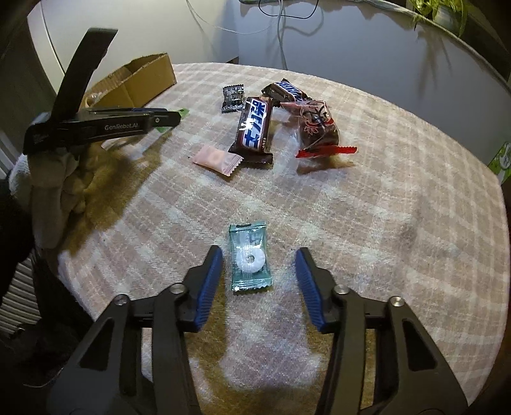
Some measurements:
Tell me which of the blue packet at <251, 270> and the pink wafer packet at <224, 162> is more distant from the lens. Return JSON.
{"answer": "pink wafer packet"}
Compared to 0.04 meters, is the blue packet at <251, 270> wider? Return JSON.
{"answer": false}
